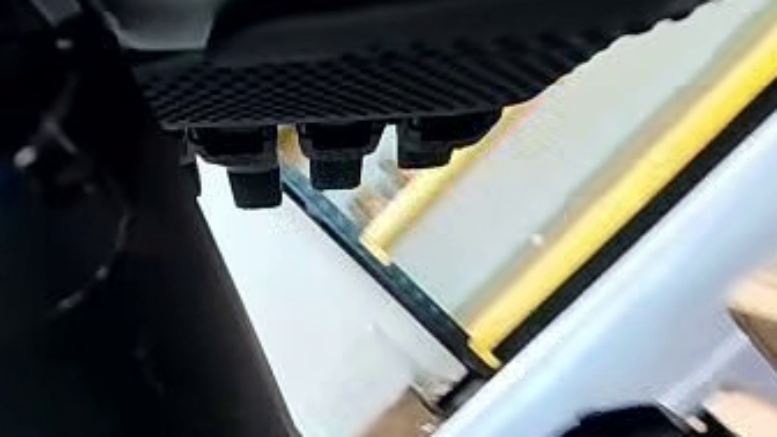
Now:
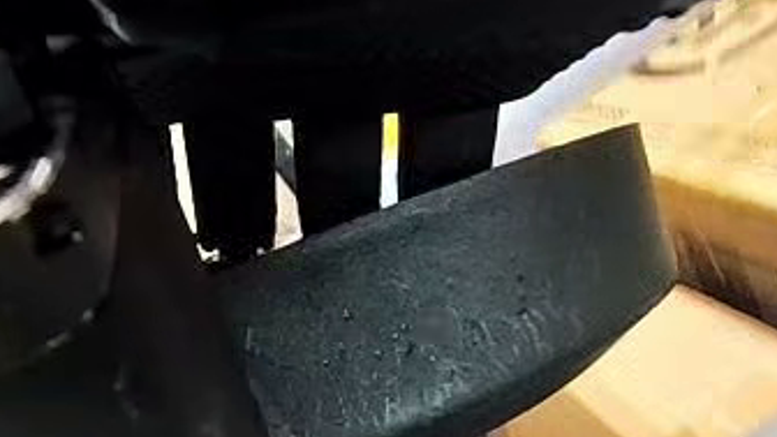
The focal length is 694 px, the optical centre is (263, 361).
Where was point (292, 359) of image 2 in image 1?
moved
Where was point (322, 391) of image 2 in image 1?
moved
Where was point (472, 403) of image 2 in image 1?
moved
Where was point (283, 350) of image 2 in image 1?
moved
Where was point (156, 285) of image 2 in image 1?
on the gripper
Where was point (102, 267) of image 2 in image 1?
on the gripper
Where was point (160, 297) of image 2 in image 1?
on the gripper
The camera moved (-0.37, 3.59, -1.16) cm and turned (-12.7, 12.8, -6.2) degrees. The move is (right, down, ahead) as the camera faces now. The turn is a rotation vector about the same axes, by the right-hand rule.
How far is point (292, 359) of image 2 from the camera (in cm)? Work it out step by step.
Match in image 1: it moved, so can't triangulate
Depth by eye ≈ 7.3 cm
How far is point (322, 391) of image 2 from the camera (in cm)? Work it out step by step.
Match in image 1: it moved, so can't triangulate
Depth by eye ≈ 7.3 cm
